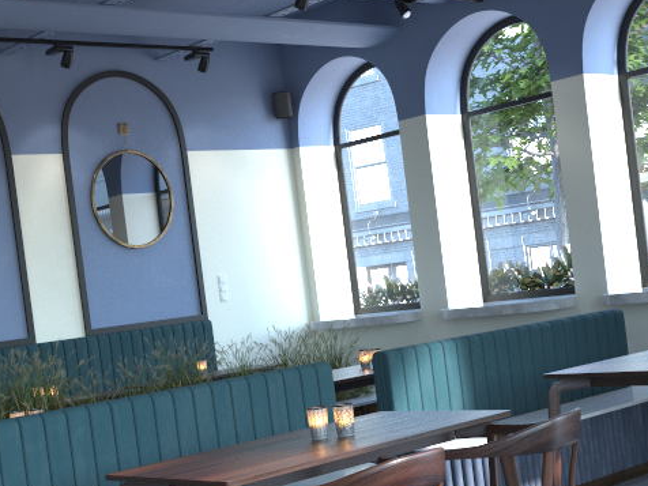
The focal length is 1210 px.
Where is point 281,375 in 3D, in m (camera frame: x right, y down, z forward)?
(-0.20, 0.63, 5.73)

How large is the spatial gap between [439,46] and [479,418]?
20.8ft

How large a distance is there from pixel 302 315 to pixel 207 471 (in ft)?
25.2

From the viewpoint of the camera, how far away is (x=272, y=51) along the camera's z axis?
11769 millimetres

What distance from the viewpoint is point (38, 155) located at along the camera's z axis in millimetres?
9835

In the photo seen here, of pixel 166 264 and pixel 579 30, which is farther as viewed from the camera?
pixel 166 264

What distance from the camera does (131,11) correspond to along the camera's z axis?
875cm

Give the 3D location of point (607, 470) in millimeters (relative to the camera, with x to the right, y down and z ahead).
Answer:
(1586, 1274, 6779)

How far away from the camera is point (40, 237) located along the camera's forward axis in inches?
384

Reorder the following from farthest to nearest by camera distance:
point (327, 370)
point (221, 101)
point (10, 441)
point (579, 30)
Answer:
point (221, 101), point (579, 30), point (327, 370), point (10, 441)

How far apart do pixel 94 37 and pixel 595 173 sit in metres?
4.31

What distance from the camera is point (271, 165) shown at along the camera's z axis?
11.6 meters

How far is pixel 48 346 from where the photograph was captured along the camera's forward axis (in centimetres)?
959

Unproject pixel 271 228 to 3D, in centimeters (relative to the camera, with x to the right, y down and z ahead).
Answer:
(-50, -14, 1150)

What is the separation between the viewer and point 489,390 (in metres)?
6.77

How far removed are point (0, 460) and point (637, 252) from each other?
20.7 feet

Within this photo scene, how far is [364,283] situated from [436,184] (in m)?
1.71

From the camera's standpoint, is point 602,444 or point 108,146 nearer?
point 602,444

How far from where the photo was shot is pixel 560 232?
10243 millimetres

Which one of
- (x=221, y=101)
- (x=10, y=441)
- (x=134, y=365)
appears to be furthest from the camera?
(x=221, y=101)

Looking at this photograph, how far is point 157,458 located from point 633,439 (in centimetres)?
308

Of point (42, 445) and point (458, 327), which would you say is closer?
point (42, 445)

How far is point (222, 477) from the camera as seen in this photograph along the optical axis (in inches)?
151
